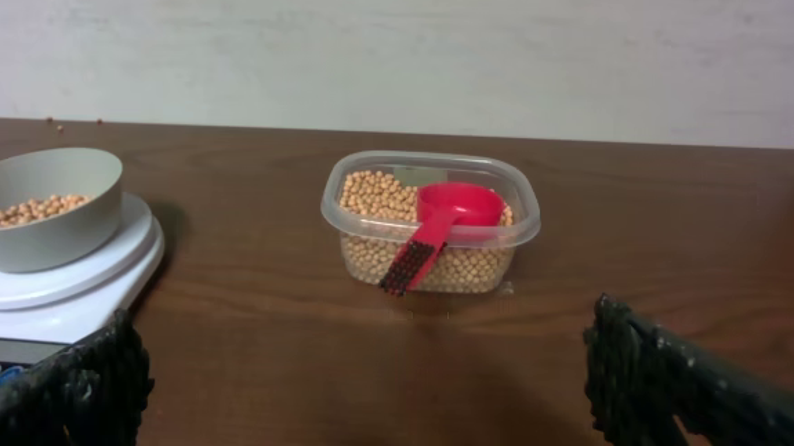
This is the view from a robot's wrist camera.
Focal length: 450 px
right shift needed to reach the scale at pixel (0, 319)? Return JSON.
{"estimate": false}
How far should you strafe to line up with the bowl at pixel (40, 245) in cm? Roughly is fine. Return JSON. Count left as positive.
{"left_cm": 21}
What's the spacing between the jaw tips and the red scoop at pixel (439, 198) in cm? Roughly is fine. Return JSON.
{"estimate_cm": 28}
How far must I push the gripper forward so the fingertips line up with the scale at pixel (0, 319) in cm? Roughly is fine. Return JSON.
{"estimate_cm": 16}
How far must I push the gripper forward so the fingertips line up with the bowl at pixel (40, 245) in cm? Roughly is fine. Return JSON.
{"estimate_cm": 18}
